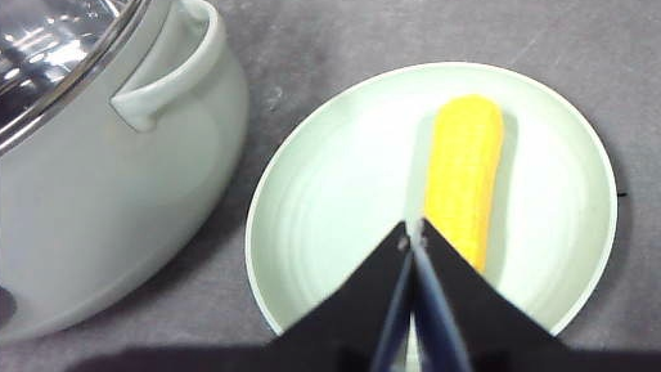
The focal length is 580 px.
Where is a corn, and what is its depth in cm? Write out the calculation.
Pixel: (468, 134)
Edge pixels: (427, 176), (493, 185)
Apparent size = sqrt((493 - 427)^2 + (185 - 176)^2) = 67 px
Physical size: about 3.5 cm
Depth = focal length * physical size / apparent size = 580 * 3.5 / 67 = 30.3 cm
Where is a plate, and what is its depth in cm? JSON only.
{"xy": [345, 176], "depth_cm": 35.9}
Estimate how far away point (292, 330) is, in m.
0.083
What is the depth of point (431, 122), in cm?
37.0
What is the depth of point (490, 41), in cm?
41.4
